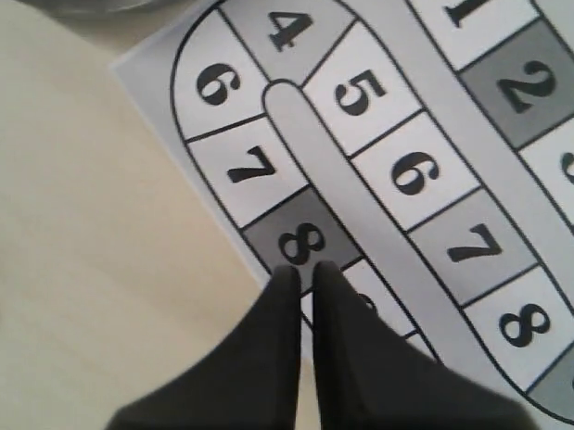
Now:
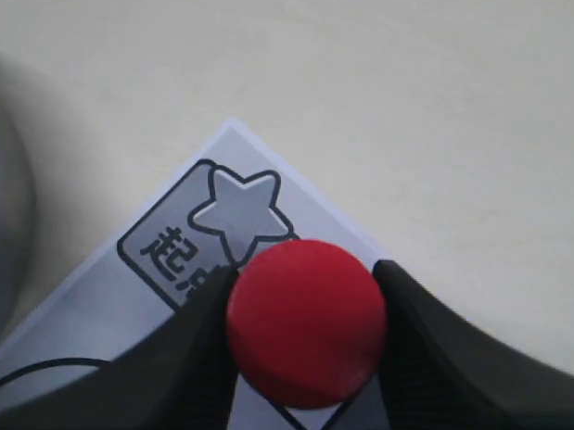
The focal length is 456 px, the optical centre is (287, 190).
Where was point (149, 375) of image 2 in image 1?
on the gripper
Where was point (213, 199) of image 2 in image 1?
out of view
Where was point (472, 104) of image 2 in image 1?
out of view
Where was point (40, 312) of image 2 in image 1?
out of view
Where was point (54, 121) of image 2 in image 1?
out of view
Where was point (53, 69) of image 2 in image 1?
out of view
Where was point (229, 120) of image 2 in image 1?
out of view
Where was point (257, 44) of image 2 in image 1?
out of view
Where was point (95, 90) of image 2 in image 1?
out of view
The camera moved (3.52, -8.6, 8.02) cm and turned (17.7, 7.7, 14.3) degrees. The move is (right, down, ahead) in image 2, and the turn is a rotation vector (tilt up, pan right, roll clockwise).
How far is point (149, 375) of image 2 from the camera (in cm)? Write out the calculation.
In image 1: it moves with the camera, so can't triangulate
Estimated depth ≈ 6.7 cm
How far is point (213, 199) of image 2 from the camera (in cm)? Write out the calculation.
In image 1: out of view, so can't triangulate
Estimated depth ≈ 17.5 cm
